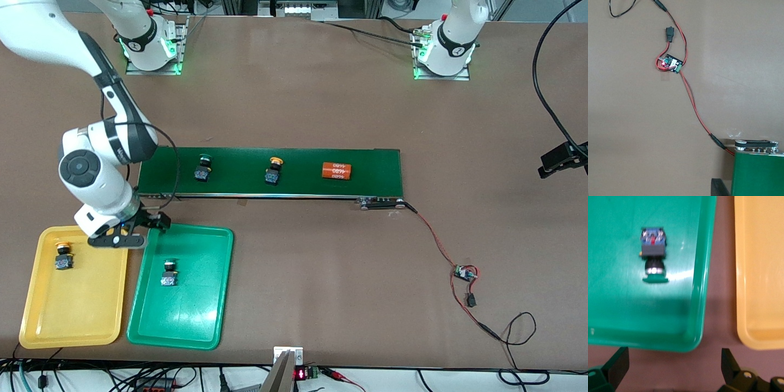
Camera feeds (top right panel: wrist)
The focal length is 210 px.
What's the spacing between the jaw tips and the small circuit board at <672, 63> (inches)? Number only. 16.5
